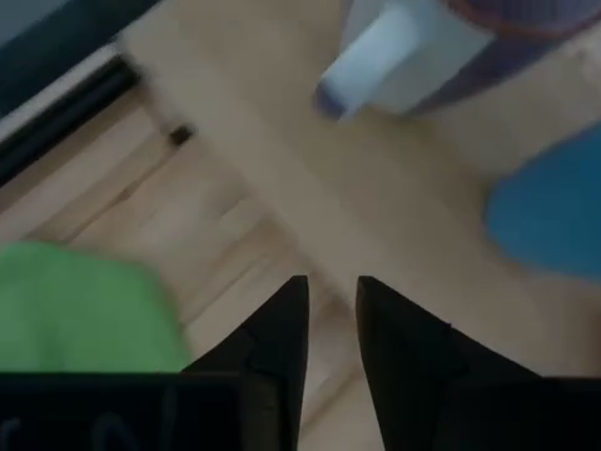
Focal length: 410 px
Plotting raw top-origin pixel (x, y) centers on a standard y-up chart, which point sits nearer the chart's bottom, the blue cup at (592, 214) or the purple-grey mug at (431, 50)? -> The purple-grey mug.
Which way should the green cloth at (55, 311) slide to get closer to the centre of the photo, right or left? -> Right.
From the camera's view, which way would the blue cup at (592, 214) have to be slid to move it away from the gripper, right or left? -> Right.
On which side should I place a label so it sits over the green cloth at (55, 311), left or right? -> Left.
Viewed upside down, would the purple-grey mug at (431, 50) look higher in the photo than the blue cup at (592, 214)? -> No.
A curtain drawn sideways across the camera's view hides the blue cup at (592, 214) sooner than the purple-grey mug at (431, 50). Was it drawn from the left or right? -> Right.
